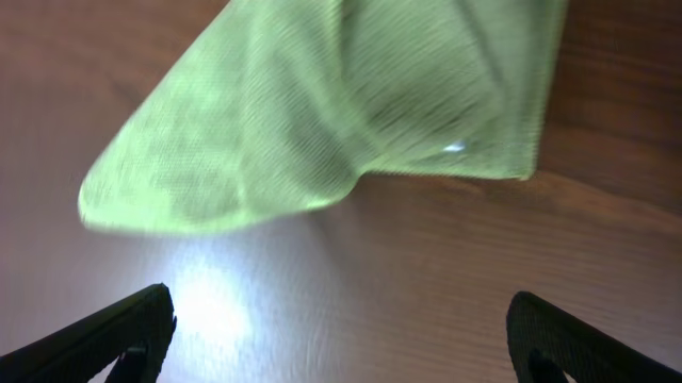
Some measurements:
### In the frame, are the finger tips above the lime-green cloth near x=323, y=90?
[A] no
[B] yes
A

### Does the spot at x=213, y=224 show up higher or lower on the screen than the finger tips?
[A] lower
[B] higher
B

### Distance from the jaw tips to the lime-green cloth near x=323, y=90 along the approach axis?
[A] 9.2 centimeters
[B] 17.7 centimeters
A

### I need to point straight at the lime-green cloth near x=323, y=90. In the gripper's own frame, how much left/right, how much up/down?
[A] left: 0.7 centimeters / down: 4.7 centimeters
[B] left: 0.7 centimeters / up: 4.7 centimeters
B

